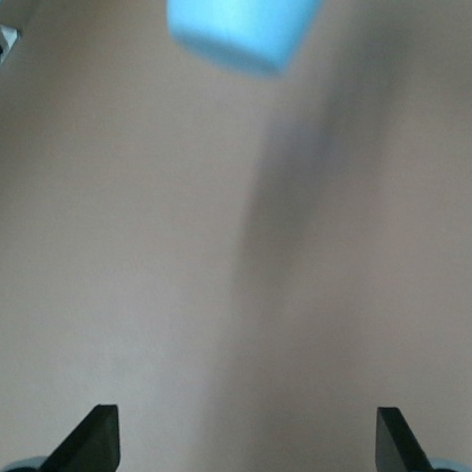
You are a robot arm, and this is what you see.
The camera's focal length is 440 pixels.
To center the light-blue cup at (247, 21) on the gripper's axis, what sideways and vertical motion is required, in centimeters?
left by 0.4 cm and up by 16.4 cm

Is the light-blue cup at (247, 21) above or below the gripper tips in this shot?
above

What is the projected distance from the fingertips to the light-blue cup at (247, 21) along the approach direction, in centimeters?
5.3 cm

